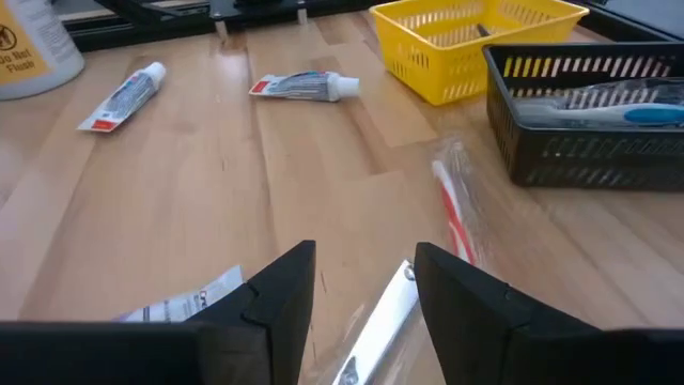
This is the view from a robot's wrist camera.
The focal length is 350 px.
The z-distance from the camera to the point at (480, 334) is 6.8 cm.
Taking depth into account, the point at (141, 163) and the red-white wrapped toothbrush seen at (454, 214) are 23.3 cm apart.
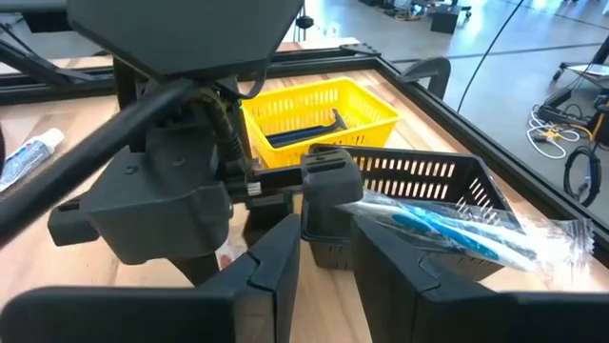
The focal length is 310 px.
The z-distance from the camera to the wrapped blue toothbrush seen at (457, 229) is 20.4 cm.
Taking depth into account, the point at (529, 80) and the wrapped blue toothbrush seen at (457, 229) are 330.5 cm apart.
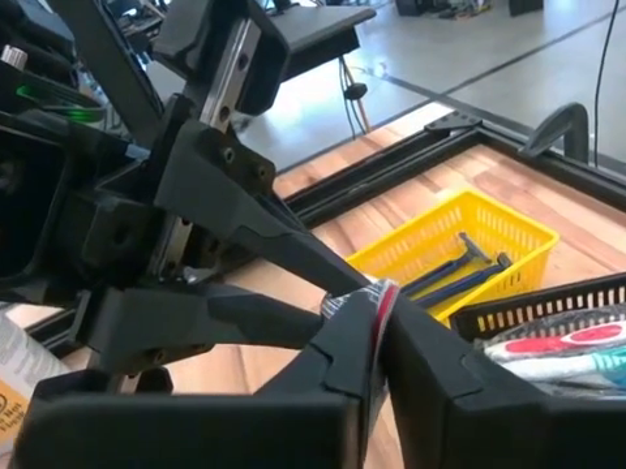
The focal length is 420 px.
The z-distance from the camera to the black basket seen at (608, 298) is 27.8 cm.
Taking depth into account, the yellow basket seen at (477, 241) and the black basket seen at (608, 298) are 13.9 cm apart.
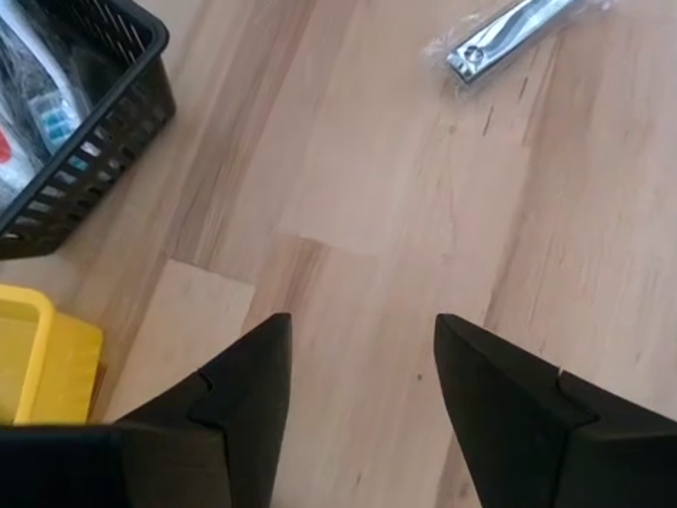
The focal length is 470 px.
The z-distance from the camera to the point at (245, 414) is 6.7 cm.
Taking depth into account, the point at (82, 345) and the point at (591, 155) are 21.8 cm apart.
